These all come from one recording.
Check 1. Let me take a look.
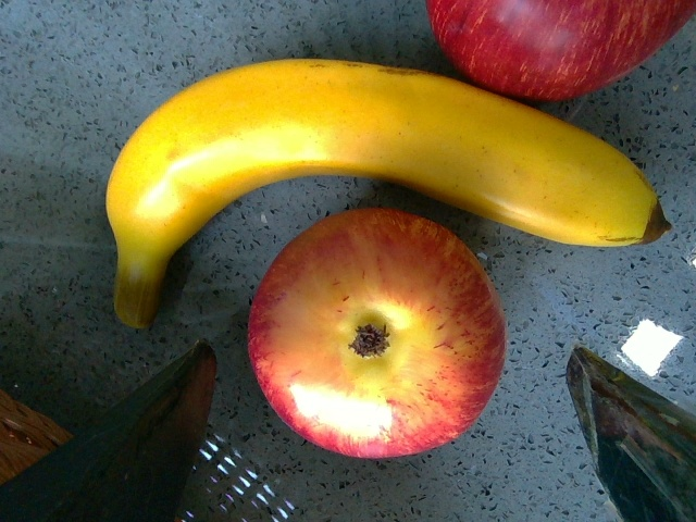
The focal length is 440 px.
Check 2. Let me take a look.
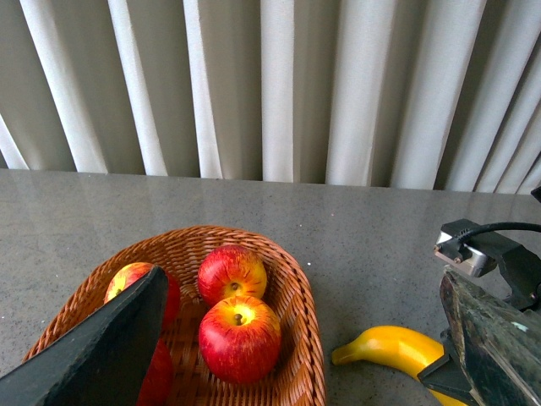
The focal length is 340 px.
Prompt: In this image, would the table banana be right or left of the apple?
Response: right

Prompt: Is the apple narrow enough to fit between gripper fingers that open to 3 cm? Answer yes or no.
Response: no

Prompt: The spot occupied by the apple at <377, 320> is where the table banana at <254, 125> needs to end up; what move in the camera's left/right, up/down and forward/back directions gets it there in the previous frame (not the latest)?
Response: right by 4 cm, then down by 6 cm, then back by 3 cm

